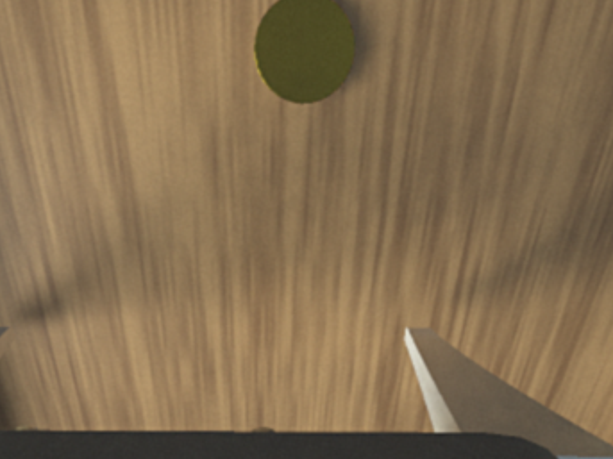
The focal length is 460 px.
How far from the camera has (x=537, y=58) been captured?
102 mm

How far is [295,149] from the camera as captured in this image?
0.105m

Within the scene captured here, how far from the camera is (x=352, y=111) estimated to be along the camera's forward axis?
4.05 inches

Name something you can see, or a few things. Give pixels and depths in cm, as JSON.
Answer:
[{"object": "coin", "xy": [304, 47], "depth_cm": 9.6}, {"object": "tray", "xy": [268, 247], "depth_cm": 11.3}]

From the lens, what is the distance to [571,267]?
0.121m

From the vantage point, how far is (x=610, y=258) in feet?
0.398

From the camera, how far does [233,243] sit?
11.2 centimetres

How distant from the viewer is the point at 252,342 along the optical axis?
0.123 meters

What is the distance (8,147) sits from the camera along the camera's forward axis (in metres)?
0.099

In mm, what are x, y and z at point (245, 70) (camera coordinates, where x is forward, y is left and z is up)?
(98, 13, 32)
